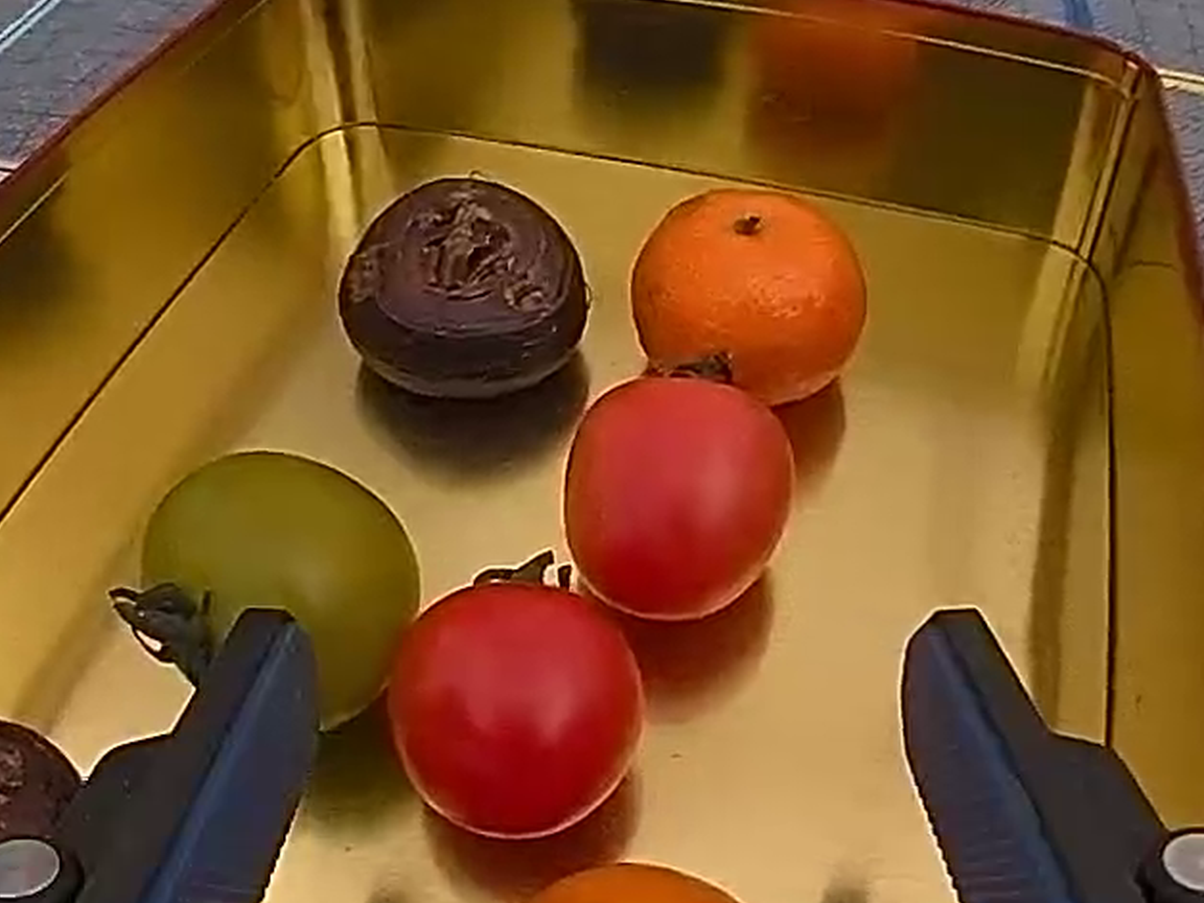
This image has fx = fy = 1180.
If this image were a map with north pointing up, which of the green fruit at (296, 535) or the dark fruit at (466, 294) would lie further north?
the dark fruit
Imagine arms parked at each side of the frame. Which arm, left or right, would need to stretch less to reach the green fruit at (296, 535)?
left
